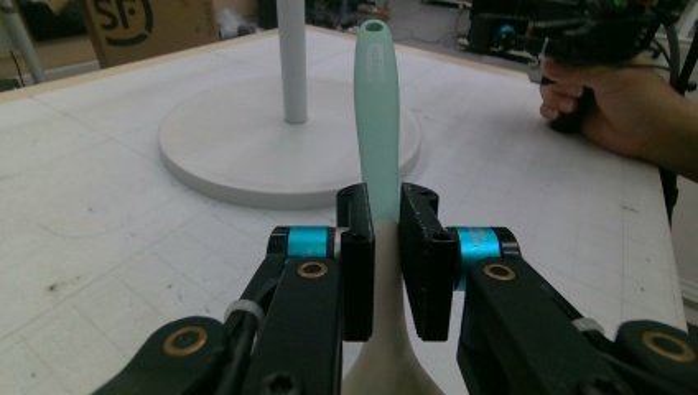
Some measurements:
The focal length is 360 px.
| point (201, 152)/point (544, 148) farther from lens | point (544, 148) |
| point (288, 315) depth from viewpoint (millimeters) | 58 |
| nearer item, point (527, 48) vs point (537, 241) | point (537, 241) |
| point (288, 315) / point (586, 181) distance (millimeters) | 285 |
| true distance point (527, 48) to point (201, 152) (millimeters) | 249 |
